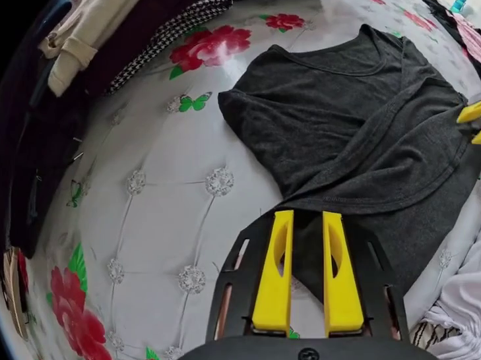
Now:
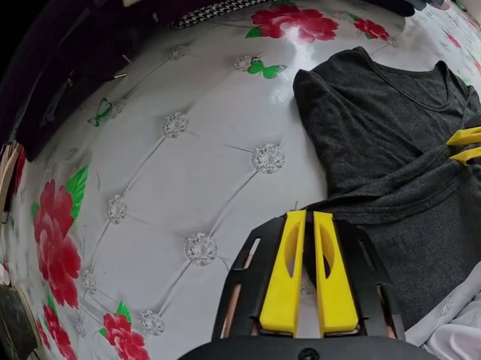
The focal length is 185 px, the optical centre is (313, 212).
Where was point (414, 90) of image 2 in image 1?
[341, 64]
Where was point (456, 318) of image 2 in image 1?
[463, 266]
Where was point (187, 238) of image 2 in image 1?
[178, 274]
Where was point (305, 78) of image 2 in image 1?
[225, 98]
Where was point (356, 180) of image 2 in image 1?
[303, 171]
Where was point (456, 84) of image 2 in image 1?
[387, 40]
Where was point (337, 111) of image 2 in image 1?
[264, 115]
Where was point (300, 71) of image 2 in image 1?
[220, 94]
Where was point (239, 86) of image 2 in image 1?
[176, 128]
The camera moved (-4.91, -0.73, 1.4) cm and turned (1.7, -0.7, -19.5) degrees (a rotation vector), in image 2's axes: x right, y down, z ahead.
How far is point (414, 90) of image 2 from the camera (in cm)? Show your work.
Match in image 1: (341, 64)
Lens distortion: too large to triangulate
Depth by eye ≈ 29.9 cm
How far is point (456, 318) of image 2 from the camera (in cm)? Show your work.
Match in image 1: (463, 266)
Lens distortion: too large to triangulate
Depth by eye ≈ 29.3 cm
